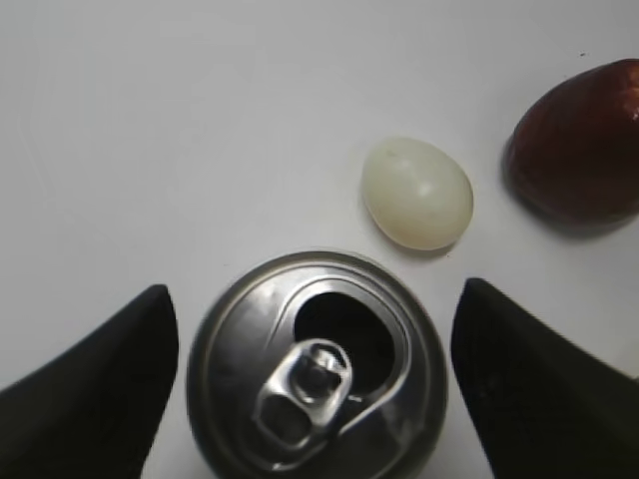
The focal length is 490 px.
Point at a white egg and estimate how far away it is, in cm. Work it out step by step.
Location: (416, 193)
Edge pixels: (364, 161), (466, 229)
Span in the image = sqrt((466 - 364)**2 + (229 - 161)**2) = 123 px
Real span ~ 5.0 cm
Distance from the camera = focal length * real span / span in the image = 490 * 5.0 / 123 = 19.9 cm
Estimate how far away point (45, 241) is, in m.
0.220
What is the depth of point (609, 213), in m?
0.190
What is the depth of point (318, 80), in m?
0.234
